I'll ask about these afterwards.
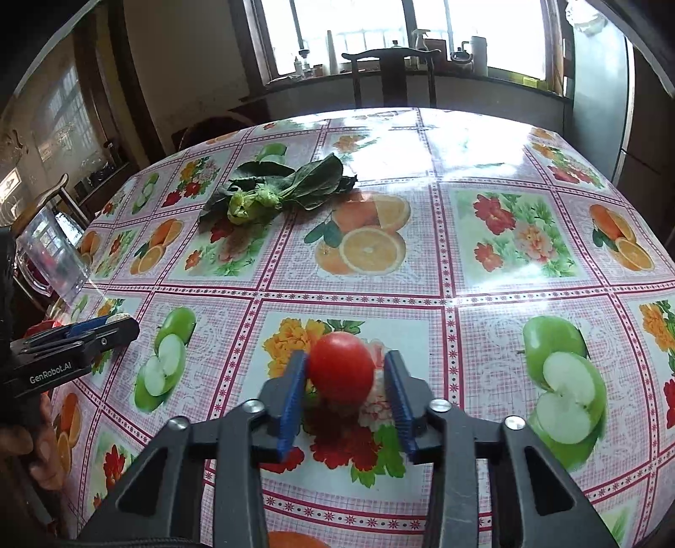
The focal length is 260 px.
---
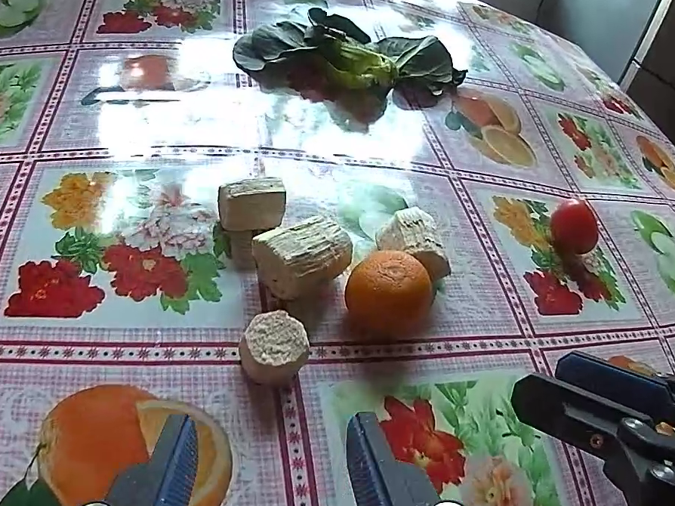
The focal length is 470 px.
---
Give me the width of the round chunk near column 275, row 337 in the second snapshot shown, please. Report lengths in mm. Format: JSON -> {"result_mm": 23}
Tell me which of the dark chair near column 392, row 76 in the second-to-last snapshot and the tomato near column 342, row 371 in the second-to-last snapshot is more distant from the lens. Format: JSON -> {"result": "dark chair"}
